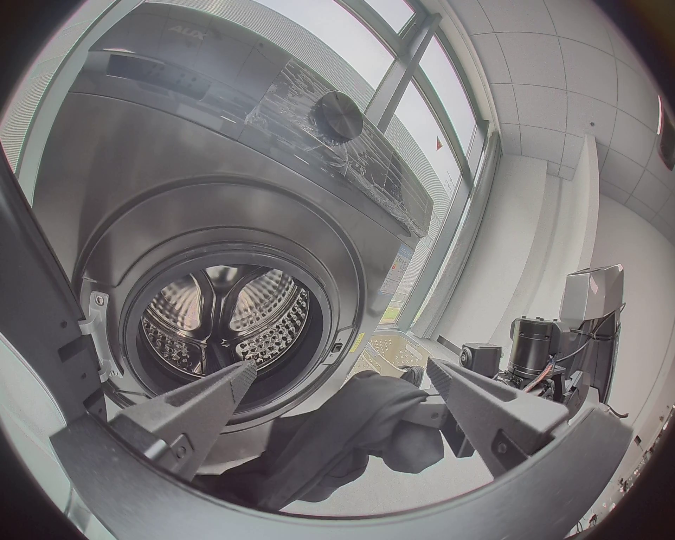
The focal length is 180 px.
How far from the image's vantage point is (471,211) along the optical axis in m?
1.73

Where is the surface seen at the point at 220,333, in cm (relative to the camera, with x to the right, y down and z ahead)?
(-36.5, 19.9, 49.0)

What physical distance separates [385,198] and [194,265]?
260mm

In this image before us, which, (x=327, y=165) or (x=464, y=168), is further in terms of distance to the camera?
(x=464, y=168)

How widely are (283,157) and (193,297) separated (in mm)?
452

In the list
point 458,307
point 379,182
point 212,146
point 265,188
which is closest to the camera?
point 212,146

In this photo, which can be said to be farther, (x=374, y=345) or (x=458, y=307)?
(x=458, y=307)

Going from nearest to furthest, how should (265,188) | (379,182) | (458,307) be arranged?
(265,188) < (379,182) < (458,307)

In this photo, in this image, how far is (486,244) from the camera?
1.77 meters

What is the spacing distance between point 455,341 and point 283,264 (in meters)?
2.44

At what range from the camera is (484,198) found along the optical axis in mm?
1722

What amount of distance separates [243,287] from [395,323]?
182.0 cm

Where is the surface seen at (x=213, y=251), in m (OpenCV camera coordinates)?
(-0.125, -0.019, 0.163)

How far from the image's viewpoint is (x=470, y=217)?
68.85 inches

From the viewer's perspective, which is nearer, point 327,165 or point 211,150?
point 211,150

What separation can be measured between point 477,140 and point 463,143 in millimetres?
358

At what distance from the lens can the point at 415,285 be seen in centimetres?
188.2

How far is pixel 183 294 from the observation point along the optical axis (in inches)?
15.13

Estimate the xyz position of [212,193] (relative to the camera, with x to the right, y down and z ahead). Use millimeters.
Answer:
(-117, -72, 143)

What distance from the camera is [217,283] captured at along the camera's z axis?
428 mm

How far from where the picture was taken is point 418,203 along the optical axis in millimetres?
323

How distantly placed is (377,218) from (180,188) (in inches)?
9.81

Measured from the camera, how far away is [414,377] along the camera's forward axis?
0.58m
